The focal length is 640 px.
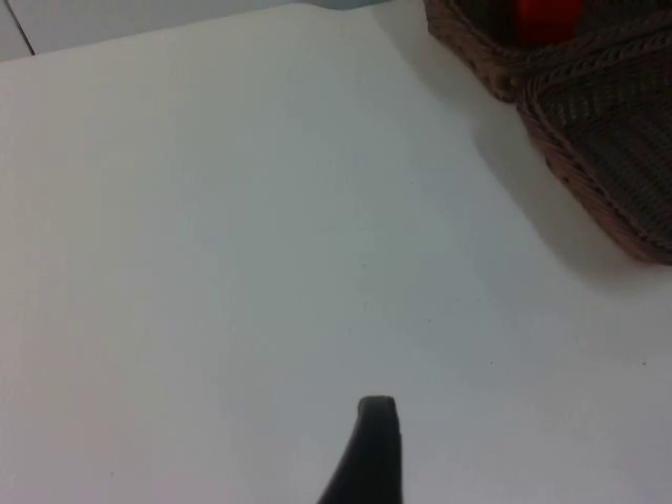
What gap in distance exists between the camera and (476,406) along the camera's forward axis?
1.423ft

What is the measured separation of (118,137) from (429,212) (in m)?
0.286

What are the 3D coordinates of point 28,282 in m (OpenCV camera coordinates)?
(-0.238, 0.015, 0.496)

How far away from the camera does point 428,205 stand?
0.529 meters

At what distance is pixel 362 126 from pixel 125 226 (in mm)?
223

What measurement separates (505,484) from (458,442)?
3.7cm

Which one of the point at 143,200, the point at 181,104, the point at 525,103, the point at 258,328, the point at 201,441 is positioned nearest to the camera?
the point at 201,441

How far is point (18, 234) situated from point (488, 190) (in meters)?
0.384

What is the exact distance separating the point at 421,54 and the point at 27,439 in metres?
0.475

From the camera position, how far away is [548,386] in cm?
44.0

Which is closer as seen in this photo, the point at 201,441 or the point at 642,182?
the point at 201,441

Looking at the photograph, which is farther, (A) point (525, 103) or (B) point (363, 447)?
(A) point (525, 103)

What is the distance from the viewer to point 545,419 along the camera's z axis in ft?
1.405

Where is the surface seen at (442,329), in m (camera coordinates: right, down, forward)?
(0.074, 0.047, 0.466)

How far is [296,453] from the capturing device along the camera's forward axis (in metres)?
0.419

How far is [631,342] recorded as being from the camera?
0.457 m

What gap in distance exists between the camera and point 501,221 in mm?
519

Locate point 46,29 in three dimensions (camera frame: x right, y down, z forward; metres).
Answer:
(-0.281, -0.224, 0.623)

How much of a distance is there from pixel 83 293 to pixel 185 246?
0.271 ft

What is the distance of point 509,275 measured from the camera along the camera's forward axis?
490 mm

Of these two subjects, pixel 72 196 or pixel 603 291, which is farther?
pixel 72 196

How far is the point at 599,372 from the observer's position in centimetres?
44.6

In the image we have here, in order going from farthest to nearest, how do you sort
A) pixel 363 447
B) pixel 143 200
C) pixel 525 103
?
pixel 143 200 > pixel 525 103 > pixel 363 447
